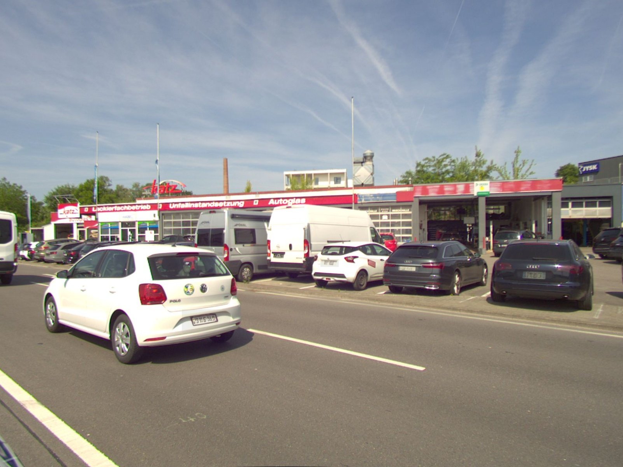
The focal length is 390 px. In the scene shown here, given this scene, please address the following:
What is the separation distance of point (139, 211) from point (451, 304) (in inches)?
1369

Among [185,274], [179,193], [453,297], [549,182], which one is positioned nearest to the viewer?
[185,274]

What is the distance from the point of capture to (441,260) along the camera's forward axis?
397 inches

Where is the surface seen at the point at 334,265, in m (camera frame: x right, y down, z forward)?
(0.69, 0.96, 12.12)

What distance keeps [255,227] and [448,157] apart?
1574 inches

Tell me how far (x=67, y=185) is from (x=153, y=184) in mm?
34445

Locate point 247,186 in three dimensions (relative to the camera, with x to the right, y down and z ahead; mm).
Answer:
(-9664, -6805, 57331)

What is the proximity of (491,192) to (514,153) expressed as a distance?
22.8 meters

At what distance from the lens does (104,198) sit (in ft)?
211

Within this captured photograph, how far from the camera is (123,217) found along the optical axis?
3780 cm

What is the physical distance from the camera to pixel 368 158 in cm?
4405

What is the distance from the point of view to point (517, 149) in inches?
1866

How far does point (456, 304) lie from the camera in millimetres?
9049

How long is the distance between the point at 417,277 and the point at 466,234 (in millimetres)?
30122

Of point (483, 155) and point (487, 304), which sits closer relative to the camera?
point (487, 304)

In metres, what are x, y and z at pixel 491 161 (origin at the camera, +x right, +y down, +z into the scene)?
(20.31, -7.95, 45.34)

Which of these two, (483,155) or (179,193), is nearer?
(179,193)

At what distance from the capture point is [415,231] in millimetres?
30217

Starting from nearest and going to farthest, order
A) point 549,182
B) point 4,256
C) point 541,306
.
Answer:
point 541,306
point 4,256
point 549,182

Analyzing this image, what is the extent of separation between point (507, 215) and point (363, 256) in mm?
37237

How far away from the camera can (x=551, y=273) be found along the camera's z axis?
27.0 feet

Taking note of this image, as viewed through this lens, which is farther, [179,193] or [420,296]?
[179,193]

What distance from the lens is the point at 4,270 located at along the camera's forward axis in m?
11.4
